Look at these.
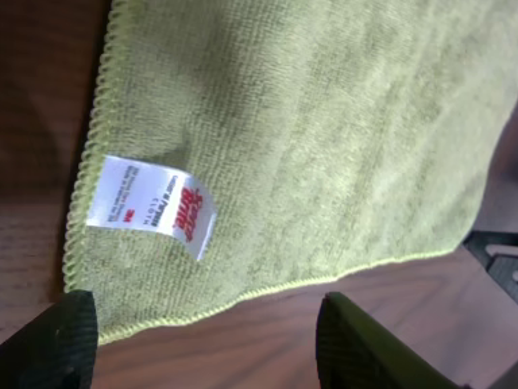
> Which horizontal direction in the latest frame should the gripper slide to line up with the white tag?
left
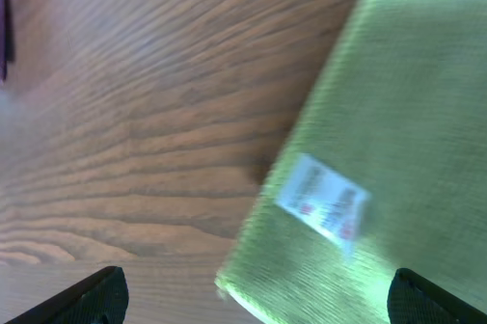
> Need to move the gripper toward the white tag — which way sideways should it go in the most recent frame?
right
